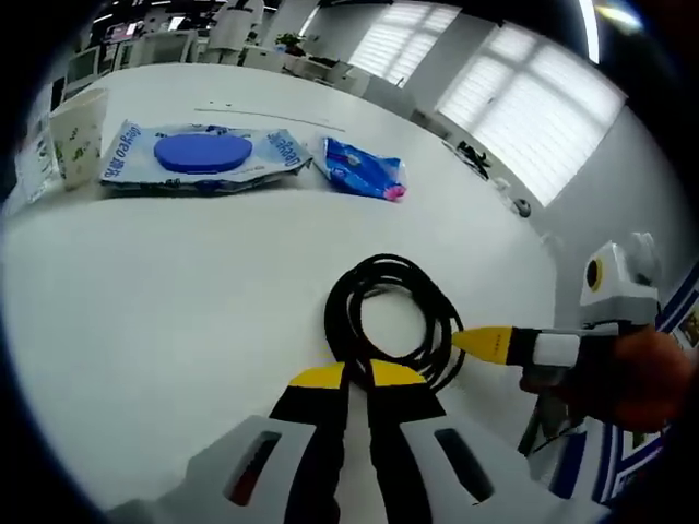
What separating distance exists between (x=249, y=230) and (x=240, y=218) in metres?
0.014

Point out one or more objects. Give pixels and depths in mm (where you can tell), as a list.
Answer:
- coiled black cable (388, 317)
- blue wipes pack (202, 156): 161 mm

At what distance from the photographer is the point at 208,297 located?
114 mm

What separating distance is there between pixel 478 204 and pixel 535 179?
6.278 ft

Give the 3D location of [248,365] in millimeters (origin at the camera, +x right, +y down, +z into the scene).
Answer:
(-58, 56, 104)

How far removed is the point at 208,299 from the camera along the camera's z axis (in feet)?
0.371

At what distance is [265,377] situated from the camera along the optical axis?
0.342 ft

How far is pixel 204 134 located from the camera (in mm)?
183

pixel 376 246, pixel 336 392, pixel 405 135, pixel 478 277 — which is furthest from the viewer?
pixel 405 135

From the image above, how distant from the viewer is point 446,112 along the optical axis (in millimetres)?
2236

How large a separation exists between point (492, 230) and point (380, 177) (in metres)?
0.355

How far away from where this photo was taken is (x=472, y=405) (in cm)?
15.2

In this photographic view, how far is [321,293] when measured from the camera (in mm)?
158

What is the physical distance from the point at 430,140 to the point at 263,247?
1.085 meters

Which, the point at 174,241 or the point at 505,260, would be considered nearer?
the point at 174,241

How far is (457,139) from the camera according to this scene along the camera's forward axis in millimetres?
2209

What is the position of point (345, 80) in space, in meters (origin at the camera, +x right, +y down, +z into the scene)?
(-0.156, -2.437, 2.421)

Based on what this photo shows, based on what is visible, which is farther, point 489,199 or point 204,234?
point 489,199
